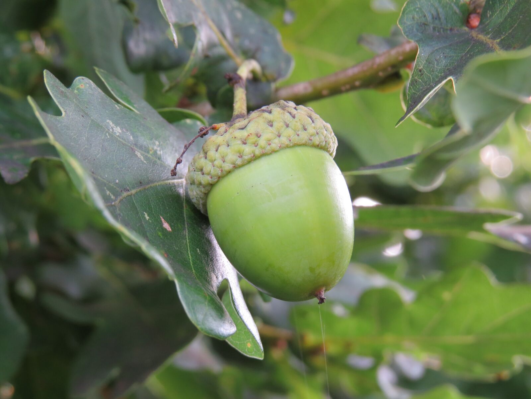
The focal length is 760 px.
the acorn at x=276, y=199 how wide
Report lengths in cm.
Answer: 1.7 cm
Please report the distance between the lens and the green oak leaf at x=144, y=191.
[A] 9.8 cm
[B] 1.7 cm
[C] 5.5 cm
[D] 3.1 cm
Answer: A
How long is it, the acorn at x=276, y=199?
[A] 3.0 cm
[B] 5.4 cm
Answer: A
